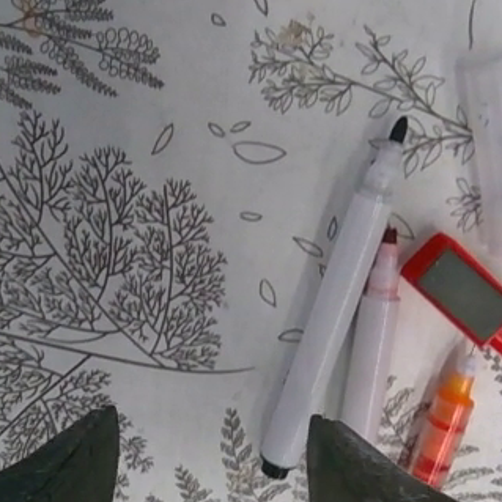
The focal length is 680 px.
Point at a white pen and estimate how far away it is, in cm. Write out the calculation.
Pixel: (367, 213)
Edge pixels: (271, 475), (403, 118)
Apparent span = √((403 - 271)² + (475 - 118)²) = 381 px
Actual span ≈ 8.6 cm
Distance from the camera = focal length × actual span / apparent span = 680 × 8.6 / 381 = 15.3 cm
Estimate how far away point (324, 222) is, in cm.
15.3
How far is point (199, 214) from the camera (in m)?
0.153
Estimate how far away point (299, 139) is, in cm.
14.7
